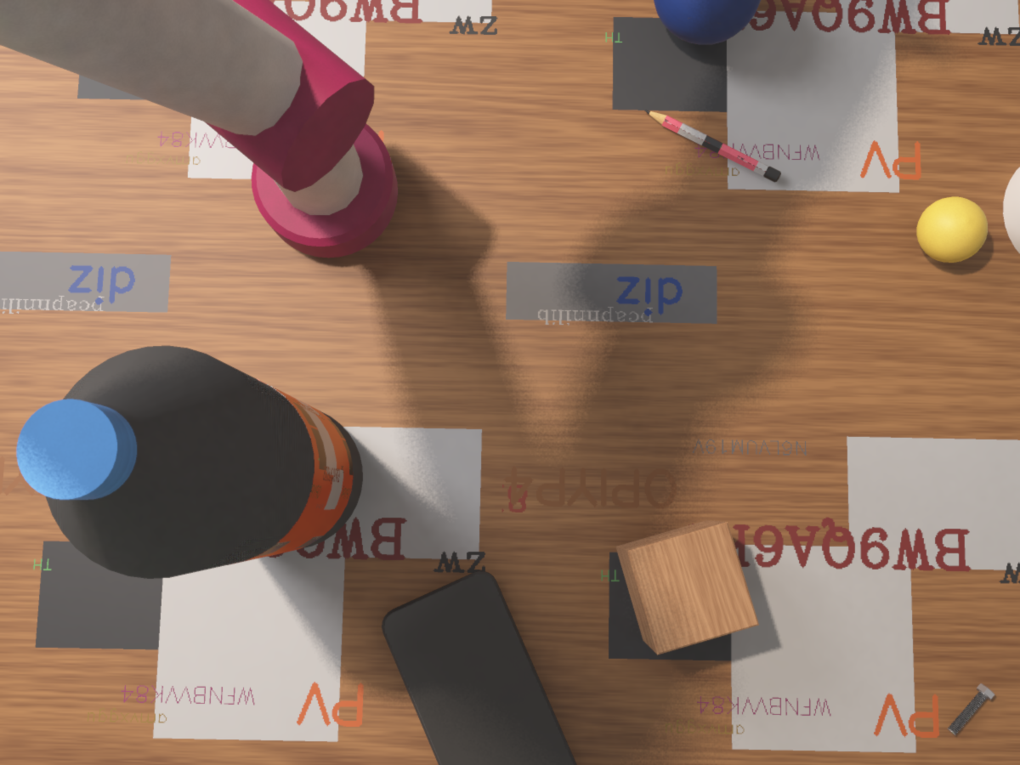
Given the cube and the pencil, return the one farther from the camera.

pencil

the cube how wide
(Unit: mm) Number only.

63

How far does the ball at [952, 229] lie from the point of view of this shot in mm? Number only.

586

